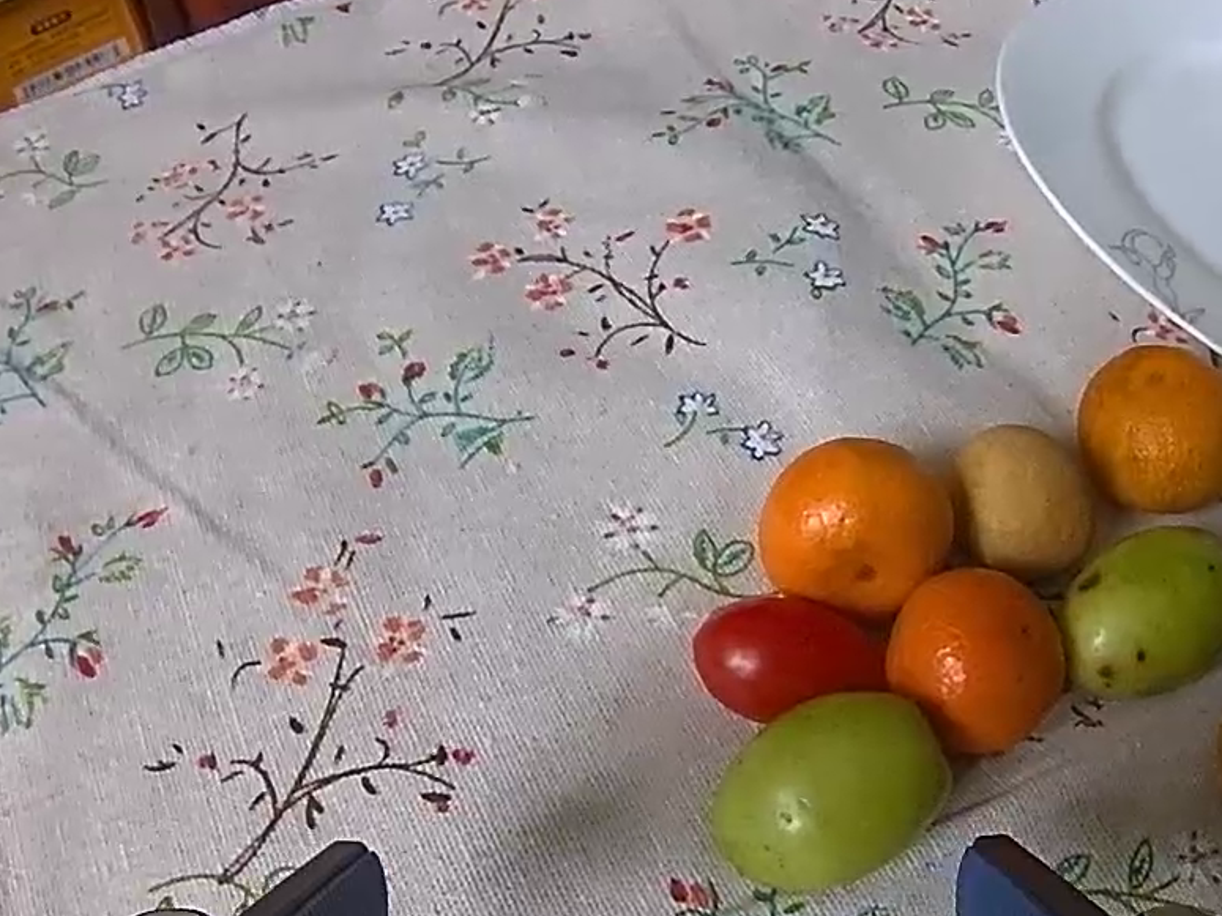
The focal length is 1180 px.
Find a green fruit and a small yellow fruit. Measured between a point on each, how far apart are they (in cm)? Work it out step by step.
Green fruit: pixel (833, 785), depth: about 16.7 cm
Small yellow fruit: pixel (1017, 480), depth: about 20.0 cm
Gap across the image: about 6.0 cm
Depth gap = 20.0 - 16.7 = 3.3 cm
Total distance = sqrt(gap across the image^2 + depth gap^2) = sqrt(6.0^2 + 3.3^2) = 6.8 cm
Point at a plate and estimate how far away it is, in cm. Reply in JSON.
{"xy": [1210, 131], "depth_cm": 29.2}
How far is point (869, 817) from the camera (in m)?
0.166
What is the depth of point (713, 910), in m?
0.178
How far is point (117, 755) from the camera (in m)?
0.191
